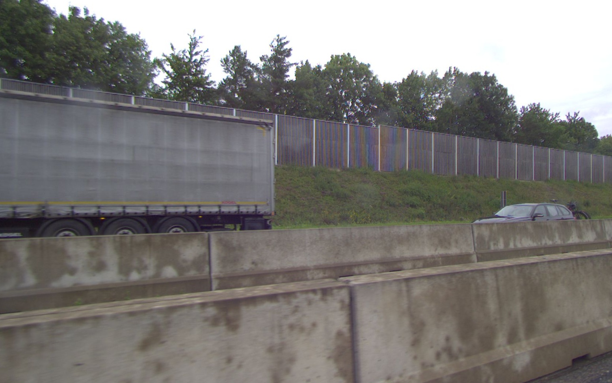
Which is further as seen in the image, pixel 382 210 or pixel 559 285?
pixel 382 210

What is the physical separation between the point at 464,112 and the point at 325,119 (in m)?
21.8

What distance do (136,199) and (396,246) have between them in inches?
280

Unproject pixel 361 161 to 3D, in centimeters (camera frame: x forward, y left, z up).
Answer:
(4069, -592, 301)

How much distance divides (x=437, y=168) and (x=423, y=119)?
592 cm

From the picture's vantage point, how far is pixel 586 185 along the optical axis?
187ft

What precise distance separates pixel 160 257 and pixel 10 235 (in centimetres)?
176

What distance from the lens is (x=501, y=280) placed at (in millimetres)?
3117

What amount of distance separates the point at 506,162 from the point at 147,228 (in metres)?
55.3

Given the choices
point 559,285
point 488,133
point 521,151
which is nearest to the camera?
point 559,285

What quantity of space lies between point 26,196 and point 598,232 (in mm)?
15830

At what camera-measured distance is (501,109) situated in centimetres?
4892

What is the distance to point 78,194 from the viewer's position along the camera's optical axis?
10.1 metres

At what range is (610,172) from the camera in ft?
215

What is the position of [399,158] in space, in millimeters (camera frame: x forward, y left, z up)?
(43201, -10622, 3498)

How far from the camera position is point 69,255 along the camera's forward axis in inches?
205

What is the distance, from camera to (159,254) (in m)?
5.67

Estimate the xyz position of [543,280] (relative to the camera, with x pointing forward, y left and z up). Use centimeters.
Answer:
(341, -216, -78)

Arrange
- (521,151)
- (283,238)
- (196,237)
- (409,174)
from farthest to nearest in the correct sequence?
(521,151) → (409,174) → (283,238) → (196,237)

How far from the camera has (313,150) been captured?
13.3 m

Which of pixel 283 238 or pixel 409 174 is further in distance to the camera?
pixel 409 174

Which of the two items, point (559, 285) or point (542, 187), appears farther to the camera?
point (542, 187)

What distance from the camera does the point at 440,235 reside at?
833cm
